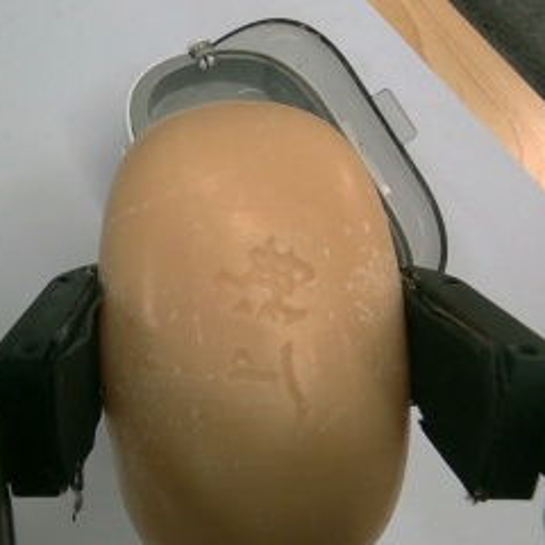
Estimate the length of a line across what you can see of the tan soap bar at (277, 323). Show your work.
Real size ≈ 5.3 cm
Edge pixels: (101, 323), (403, 323)
Apparent size = 403 - 101 = 302 px
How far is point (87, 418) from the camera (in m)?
0.081
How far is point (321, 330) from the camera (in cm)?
7.8
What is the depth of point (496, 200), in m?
0.237
